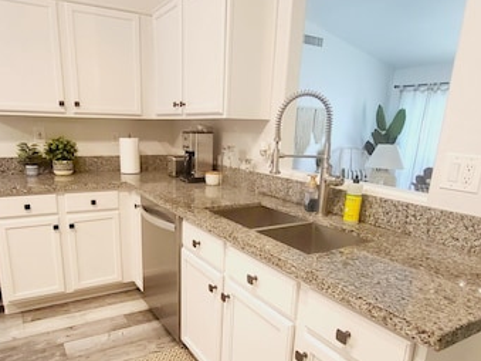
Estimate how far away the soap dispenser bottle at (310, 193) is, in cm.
182.1
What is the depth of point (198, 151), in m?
2.633
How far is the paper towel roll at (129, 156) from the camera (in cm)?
292.6
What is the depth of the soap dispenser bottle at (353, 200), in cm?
164.7
